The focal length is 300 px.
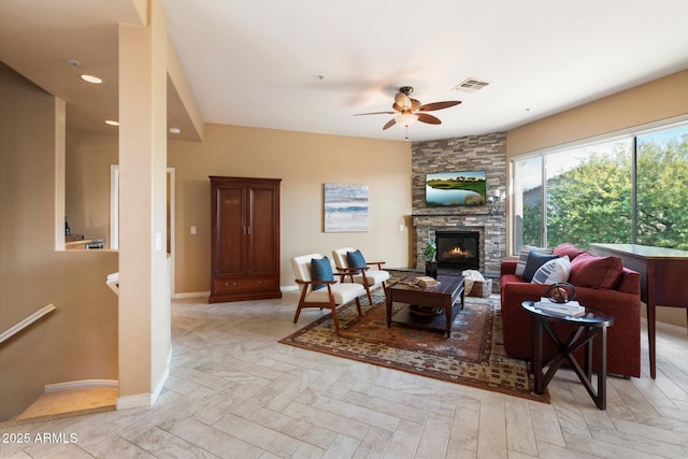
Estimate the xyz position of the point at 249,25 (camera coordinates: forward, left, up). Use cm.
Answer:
(257, 81, 176)

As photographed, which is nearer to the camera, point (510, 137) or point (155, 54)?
point (155, 54)

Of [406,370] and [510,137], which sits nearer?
[406,370]

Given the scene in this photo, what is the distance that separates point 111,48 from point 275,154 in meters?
3.20

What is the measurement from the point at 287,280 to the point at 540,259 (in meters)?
3.94

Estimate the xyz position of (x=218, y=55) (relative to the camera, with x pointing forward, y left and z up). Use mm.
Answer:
(3035, 1270, 1766)

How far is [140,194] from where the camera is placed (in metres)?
2.02

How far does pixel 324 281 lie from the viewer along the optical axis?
3.66 meters

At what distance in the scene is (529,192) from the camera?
545cm

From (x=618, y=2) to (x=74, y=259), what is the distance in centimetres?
512

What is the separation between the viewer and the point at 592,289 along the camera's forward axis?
2.44 metres

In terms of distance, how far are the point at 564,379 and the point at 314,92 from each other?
399 cm

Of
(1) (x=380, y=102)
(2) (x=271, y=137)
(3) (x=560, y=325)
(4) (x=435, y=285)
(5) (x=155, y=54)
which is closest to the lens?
(5) (x=155, y=54)

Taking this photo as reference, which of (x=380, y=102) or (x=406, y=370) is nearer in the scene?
(x=406, y=370)

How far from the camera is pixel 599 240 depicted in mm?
4383

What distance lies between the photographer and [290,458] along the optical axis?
5.25ft

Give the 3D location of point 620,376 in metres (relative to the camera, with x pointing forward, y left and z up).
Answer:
(2.40, -2.22, -1.18)

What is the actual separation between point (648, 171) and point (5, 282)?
722 cm

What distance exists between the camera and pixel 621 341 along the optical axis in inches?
91.7

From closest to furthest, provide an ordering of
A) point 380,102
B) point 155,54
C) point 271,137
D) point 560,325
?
point 155,54, point 560,325, point 380,102, point 271,137

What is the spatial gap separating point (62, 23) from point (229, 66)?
149cm

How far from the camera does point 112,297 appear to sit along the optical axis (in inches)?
108

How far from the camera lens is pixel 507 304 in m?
2.69
